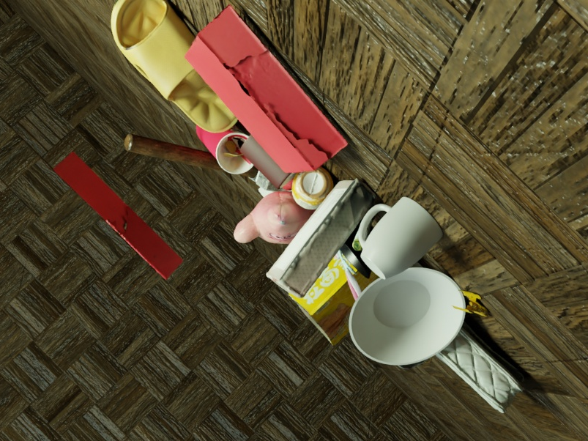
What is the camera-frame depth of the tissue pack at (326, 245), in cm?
95.7
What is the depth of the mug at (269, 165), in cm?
104.3
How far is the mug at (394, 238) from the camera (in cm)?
85.3
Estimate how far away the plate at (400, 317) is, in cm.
99.7
